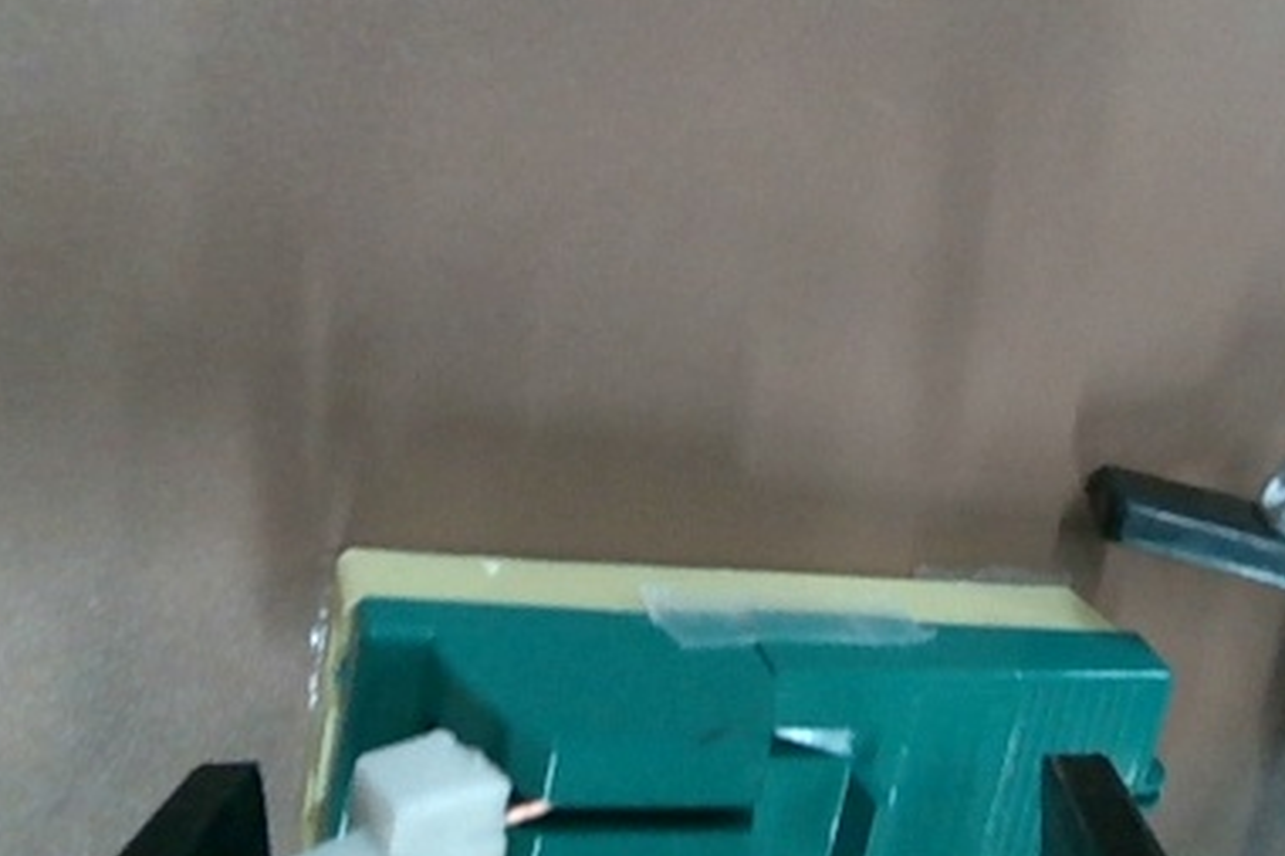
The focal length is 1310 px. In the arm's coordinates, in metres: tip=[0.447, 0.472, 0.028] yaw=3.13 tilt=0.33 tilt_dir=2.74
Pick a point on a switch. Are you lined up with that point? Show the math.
Switch: pixel (809, 790)
Spot straight below the gripper: (658, 779)
Offset right in the picture: about 0.021 m
Offset up in the picture: about -0.007 m
Picture right, in the arm's axes = (cos(yaw), sin(yaw)) = (cos(3.13), sin(3.13)) = (-1.000, 0.012)
Picture up, in the arm's axes = (-sin(yaw), cos(yaw)) = (-0.012, -1.000)
Move = offset right * picture right + offset up * picture up = 0.021 * (-1.000, 0.012) + (-0.007) * (-0.012, -1.000) = (-0.021, 0.007) m
New position = tip + move = (0.447, 0.472) + (-0.021, 0.007) = (0.426, 0.479) m
Distance to move = sqrt((-0.021)^2 + 0.007^2) = 0.022 m
Lined up (within 0.02 m)? 0.022 >= 0.02, so no
